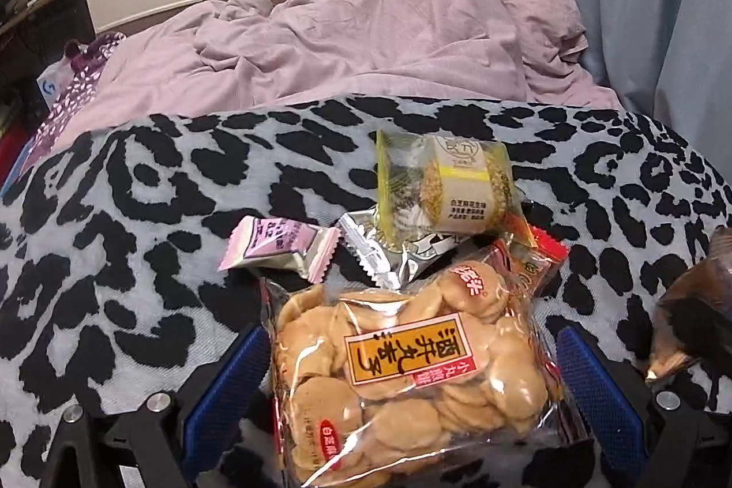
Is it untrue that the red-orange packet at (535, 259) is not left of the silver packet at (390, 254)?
No
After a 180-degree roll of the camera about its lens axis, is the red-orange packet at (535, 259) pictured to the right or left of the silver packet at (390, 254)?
Left
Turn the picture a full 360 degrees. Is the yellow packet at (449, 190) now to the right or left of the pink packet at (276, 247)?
Right
